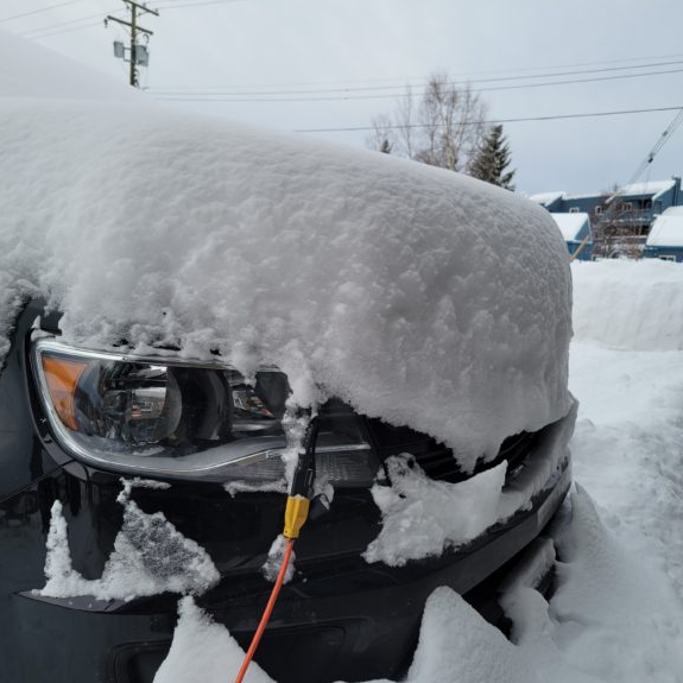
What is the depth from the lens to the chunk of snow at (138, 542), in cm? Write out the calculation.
Edge pixels: (44, 574), (220, 574)
Actual size across the view ~ 30.6 cm
Size in pixels = 220 - 44 = 176 px
Focal length ~ 550 px
Depth = focal length * actual size / size in pixels = 550 * 30.6 / 176 = 95.6 cm
